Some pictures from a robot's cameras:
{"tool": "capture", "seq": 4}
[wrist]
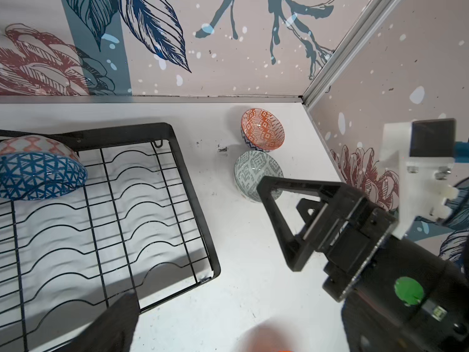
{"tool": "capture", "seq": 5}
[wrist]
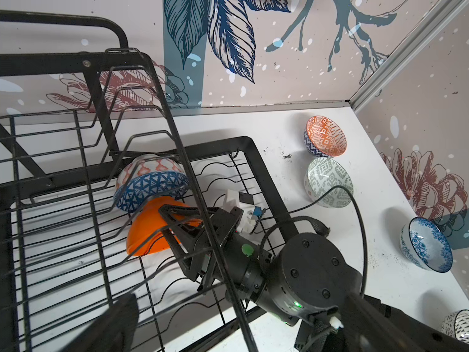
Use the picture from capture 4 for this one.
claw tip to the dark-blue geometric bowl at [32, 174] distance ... 0.34m
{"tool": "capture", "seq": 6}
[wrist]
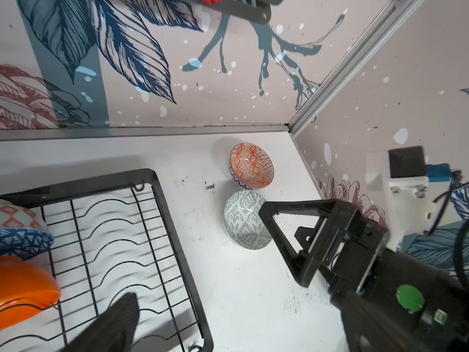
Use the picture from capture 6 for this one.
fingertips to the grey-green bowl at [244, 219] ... 0.38m
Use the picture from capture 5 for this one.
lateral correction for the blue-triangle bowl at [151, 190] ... left
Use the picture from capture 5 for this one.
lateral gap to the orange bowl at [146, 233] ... left by 0.12m
